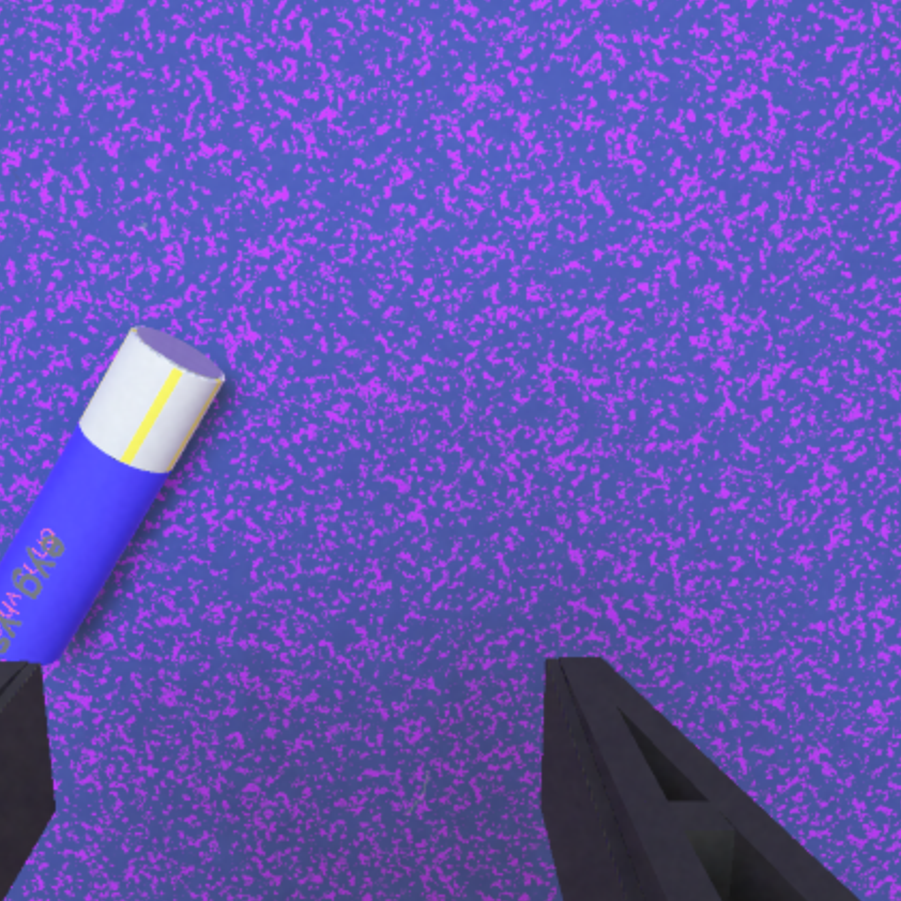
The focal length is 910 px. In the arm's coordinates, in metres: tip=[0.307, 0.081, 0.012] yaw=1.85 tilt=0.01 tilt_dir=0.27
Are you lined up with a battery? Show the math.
Battery: at (95, 497)
Going straight down, the gripper lands at: (335, 537)
Offset right in the picture ~ -0.031 m
Offset up in the picture ~ 0.011 m
Picture right, in the arm's axes = (cos(yaw), sin(yaw)) = (cos(1.85), sin(1.85)) = (-0.276, 0.961)
Picture up, in the arm's axes = (-sin(yaw), cos(yaw)) = (-0.961, -0.276)
Move = offset right * picture right + offset up * picture up = -0.031 * (-0.276, 0.961) + 0.011 * (-0.961, -0.276) = (-0.002, -0.033) m
Goal = tip + move = (0.307, 0.081) + (-0.002, -0.033) = (0.305, 0.048) m
Distance to move = sqrt((-0.002)**2 + (-0.033)**2) = 0.033 m
Lined up (within 0.02 m)? 0.033 >= 0.02, so no
